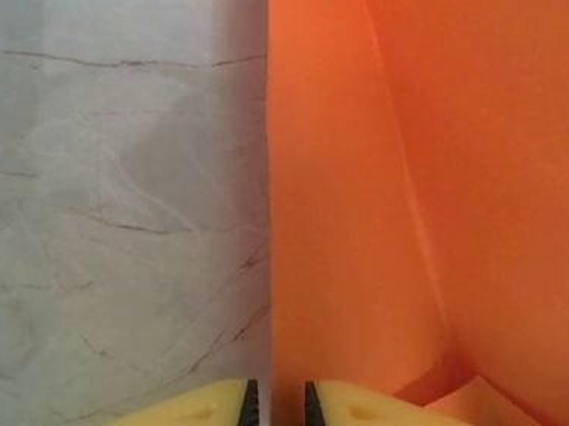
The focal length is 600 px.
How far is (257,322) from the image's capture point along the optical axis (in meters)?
0.100

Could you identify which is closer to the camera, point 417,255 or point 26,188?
point 26,188

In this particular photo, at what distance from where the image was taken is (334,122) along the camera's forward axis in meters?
0.094

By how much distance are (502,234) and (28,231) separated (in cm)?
7.6

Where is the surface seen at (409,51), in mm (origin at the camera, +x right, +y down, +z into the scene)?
(20, -26, 94)

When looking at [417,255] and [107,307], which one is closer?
[107,307]

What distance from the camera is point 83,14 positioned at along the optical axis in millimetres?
75

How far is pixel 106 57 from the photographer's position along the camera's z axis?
78mm

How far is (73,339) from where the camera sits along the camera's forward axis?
3.32 inches

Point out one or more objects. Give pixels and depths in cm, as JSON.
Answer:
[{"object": "paper", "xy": [530, 121], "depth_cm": 9.5}]

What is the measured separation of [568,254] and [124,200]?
0.073 metres

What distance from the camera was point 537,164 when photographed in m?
0.097

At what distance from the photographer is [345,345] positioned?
102 mm

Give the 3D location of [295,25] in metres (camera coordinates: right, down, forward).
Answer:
(0.002, -0.028, 0.089)

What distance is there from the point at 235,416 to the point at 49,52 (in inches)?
2.04

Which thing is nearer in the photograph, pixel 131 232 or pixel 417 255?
pixel 131 232

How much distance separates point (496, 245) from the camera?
4.13 inches

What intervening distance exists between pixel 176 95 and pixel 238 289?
1.27 inches
